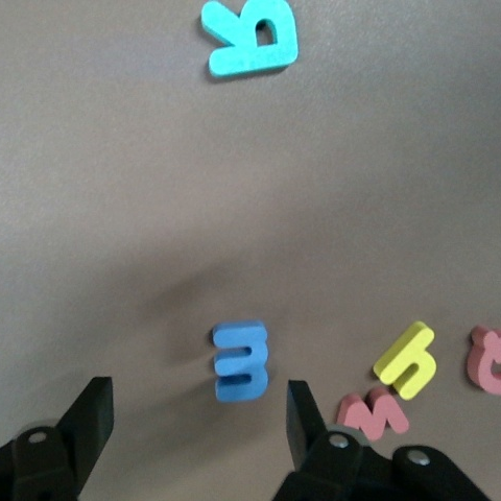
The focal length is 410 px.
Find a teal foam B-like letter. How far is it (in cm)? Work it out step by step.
Position in the image: (243, 56)
Opposite edges: (218, 38), (296, 27)
Size in pixels = sqrt((296 - 218)^2 + (38 - 27)^2) = 79 px
Actual size: about 2.9 cm
Depth = focal length * actual size / size in pixels = 410 * 2.9 / 79 = 15.1 cm
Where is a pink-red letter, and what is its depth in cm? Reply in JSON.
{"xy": [491, 349], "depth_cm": 19.5}
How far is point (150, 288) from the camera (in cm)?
17.7
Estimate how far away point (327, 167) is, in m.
0.17
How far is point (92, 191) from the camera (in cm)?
16.5
